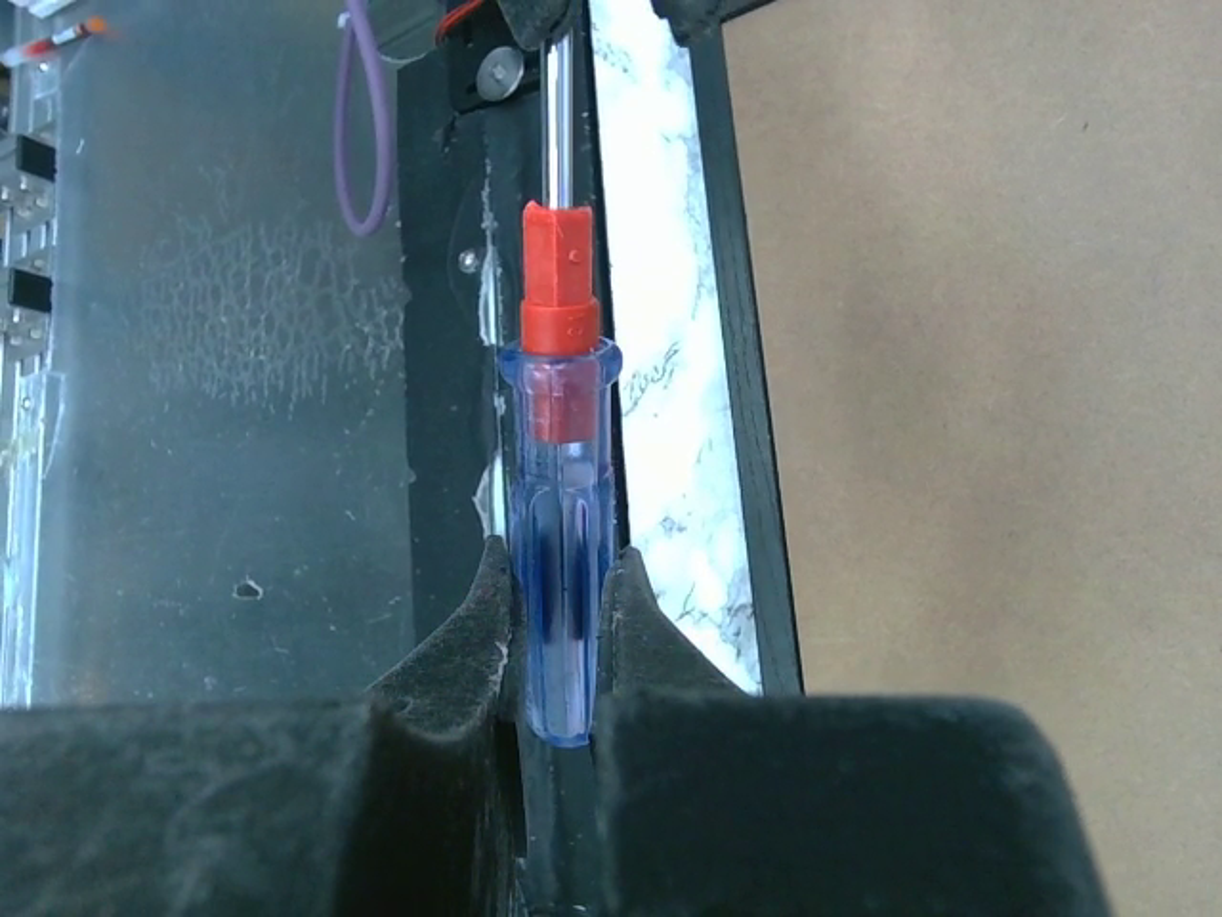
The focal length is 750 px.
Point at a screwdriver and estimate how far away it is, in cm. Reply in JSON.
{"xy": [562, 367], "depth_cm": 11.8}
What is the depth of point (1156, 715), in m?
0.236
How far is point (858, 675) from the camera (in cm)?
27.9
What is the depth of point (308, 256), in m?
0.463
